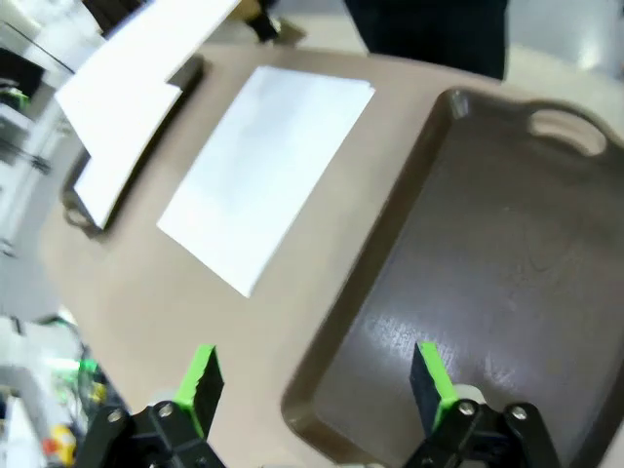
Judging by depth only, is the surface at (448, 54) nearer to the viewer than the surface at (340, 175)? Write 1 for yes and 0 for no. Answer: 0
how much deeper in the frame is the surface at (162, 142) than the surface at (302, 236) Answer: about 17.7 cm
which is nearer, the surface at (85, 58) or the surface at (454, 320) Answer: the surface at (454, 320)
